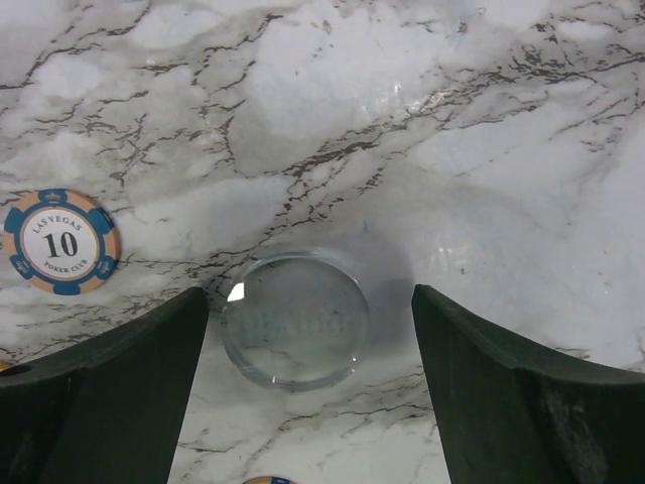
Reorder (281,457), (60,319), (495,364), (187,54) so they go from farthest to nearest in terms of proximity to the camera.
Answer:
(281,457) → (60,319) → (187,54) → (495,364)

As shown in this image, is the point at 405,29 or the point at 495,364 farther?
the point at 405,29

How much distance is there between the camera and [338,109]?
5.45 inches

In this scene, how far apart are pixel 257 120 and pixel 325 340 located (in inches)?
3.44

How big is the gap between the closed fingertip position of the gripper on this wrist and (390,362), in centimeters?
4.7

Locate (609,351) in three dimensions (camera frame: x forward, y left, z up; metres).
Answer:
(0.168, -0.122, -0.046)

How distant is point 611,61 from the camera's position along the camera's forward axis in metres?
0.138

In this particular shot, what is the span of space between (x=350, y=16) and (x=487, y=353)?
0.370ft

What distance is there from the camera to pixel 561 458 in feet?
0.202

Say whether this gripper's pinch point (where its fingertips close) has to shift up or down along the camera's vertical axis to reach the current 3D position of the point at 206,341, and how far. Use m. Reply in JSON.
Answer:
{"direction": "down", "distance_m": 0.019}

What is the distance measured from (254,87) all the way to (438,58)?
64 mm

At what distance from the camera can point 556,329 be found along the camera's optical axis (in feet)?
0.540

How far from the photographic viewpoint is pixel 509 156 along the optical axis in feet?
0.477

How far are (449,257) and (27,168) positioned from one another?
15.8 centimetres

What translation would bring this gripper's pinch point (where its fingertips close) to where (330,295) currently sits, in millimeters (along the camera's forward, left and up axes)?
(5, -8, 0)

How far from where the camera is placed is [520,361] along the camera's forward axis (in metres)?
0.077

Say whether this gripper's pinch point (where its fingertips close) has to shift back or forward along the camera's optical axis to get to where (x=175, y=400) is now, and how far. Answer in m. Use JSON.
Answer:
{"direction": "back", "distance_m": 0.030}

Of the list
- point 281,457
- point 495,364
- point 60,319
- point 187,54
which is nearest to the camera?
point 495,364

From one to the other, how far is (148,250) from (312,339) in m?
0.072

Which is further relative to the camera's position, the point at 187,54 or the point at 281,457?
the point at 281,457

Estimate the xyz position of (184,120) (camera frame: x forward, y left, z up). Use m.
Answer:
(0.137, 0.049, 0.043)

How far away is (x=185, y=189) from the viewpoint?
0.143 meters

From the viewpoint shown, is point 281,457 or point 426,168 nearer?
point 426,168

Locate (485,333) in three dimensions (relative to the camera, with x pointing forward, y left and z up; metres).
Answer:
(0.095, -0.039, -0.022)

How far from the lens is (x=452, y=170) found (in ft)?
0.478

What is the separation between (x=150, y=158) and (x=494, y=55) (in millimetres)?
126

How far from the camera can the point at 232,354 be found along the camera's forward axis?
0.523ft
